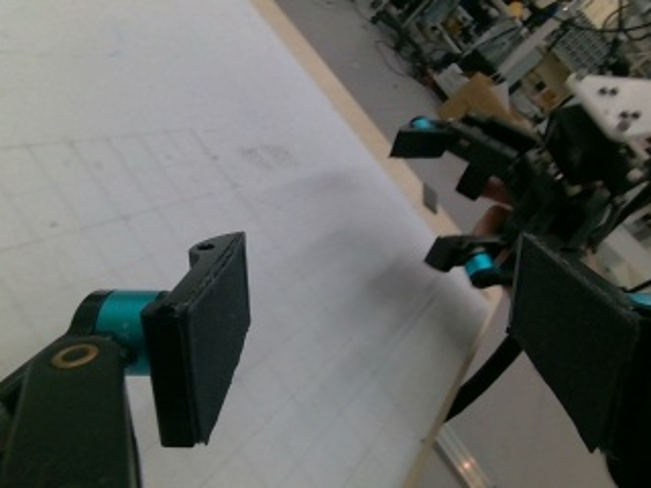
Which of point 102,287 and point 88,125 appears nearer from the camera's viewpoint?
point 102,287

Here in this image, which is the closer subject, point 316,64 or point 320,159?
point 320,159

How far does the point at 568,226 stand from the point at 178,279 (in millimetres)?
230

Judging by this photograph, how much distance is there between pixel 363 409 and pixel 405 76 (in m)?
3.077

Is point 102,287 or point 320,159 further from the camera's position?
point 320,159

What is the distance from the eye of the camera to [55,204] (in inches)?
7.78

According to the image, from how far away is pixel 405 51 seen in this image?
326.6 cm

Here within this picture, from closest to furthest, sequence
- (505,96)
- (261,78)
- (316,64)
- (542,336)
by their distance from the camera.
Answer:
(542,336) < (261,78) < (316,64) < (505,96)

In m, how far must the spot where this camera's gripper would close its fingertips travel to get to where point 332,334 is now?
0.156

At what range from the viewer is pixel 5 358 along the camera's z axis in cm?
15.4

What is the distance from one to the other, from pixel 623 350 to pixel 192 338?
0.220ft

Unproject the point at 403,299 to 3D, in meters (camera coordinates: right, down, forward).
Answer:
(0.059, 0.042, 0.330)

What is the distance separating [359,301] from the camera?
295mm

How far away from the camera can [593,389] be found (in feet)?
0.237

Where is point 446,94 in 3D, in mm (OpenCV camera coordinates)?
(874, -1077, 3152)

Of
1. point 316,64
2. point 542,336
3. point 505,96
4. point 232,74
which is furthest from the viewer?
point 505,96

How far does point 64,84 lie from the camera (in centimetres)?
23.9

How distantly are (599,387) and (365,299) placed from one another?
23.2cm

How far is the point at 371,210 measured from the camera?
375mm

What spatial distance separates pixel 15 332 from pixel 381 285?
0.733ft

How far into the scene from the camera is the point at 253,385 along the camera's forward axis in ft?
0.689

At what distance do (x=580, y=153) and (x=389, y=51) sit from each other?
10.292 ft

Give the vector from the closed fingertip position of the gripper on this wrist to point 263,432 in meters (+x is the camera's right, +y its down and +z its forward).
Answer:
(-0.041, 0.078, 0.087)

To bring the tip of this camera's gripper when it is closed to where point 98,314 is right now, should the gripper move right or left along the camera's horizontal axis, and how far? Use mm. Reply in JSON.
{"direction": "left", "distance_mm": 52}

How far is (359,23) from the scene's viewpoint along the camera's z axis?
9.927 ft

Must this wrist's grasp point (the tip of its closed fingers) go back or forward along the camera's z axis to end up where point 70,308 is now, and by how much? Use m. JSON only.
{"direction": "forward", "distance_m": 0.064}

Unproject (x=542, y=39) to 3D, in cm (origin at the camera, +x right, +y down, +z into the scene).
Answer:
(154.4, -145.6, 307.9)
